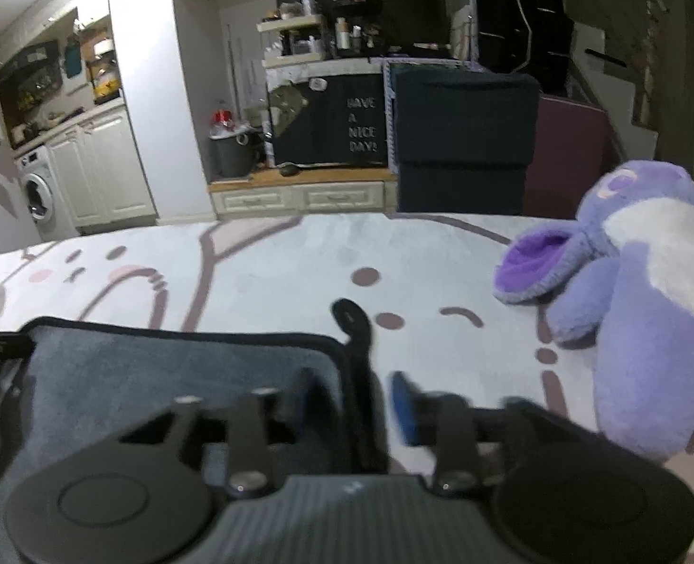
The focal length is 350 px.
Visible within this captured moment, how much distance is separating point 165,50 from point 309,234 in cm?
184.0

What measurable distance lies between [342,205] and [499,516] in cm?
188.0

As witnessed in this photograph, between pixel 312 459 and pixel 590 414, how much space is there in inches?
5.45

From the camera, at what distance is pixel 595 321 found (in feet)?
0.505

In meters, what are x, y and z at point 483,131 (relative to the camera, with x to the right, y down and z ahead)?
(0.339, -0.381, 0.784)

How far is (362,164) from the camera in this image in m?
1.807

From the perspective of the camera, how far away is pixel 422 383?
16.9cm

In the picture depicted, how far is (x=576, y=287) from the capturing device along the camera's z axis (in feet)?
0.572

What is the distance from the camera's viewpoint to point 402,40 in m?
1.635

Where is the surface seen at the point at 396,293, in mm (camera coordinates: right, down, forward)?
(32, 7, 226)

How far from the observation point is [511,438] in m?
0.067

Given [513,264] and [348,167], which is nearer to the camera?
[513,264]

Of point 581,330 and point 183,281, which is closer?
point 581,330

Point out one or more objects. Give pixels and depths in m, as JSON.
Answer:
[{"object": "towel", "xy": [164, 370], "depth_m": 0.178}, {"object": "purple plush toy", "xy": [648, 289], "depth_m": 0.126}]

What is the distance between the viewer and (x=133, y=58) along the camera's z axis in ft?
4.537

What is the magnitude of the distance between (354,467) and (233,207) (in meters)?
1.998

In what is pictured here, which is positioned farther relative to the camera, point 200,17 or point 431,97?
point 200,17

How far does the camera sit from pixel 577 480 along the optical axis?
4.7 centimetres
